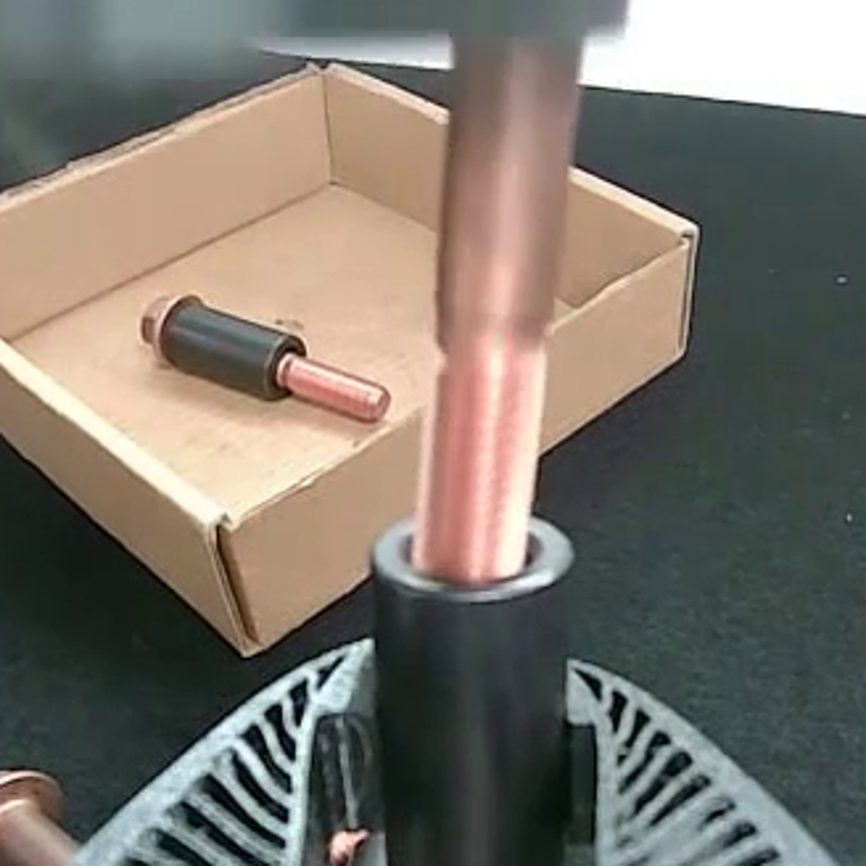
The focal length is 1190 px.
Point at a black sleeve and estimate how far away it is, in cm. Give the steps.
Position in the image: (473, 714)
Edges: (376, 719), (566, 719)
Size in the image = 566 − 376 = 190 px
Physical size ≈ 1.8 cm
Distance from the camera = focal length × physical size / size in the image = 1190 × 1.8 / 190 = 11.3 cm
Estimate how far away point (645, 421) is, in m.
0.341
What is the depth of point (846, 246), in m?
0.407
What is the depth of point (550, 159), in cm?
10.1
